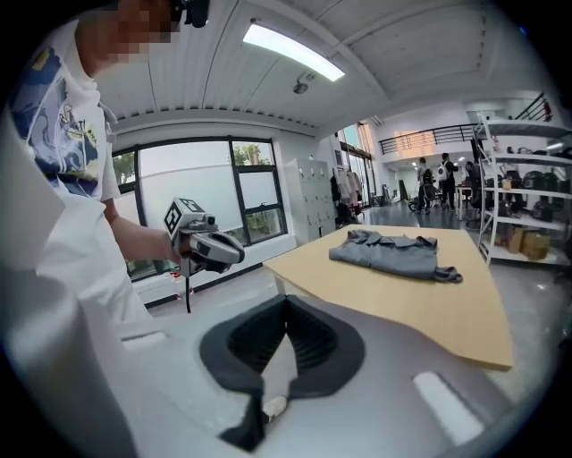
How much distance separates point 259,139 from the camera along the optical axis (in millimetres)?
2595

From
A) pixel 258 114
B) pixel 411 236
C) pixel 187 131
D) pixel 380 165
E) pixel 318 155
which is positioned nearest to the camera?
pixel 411 236

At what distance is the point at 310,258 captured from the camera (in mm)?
709

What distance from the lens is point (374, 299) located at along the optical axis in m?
0.326

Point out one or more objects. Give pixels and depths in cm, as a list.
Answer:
- shirt [389, 250]: 55.0 cm

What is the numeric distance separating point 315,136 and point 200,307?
427.2 cm

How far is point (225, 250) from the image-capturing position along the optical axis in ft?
0.718

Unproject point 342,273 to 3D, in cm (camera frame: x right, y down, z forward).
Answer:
(22.2, 17.5, 50.5)

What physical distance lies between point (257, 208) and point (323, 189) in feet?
4.648

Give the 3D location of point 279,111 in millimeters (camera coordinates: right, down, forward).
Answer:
(-161, -2332, 2153)

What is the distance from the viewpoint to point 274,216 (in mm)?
3023

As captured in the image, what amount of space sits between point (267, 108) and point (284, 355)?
3464mm

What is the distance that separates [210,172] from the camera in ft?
7.014

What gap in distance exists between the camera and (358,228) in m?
1.138

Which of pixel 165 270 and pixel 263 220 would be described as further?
pixel 263 220

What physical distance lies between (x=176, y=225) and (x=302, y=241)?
2.583 m

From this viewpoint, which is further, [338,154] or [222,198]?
[338,154]

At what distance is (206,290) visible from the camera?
185.3 cm
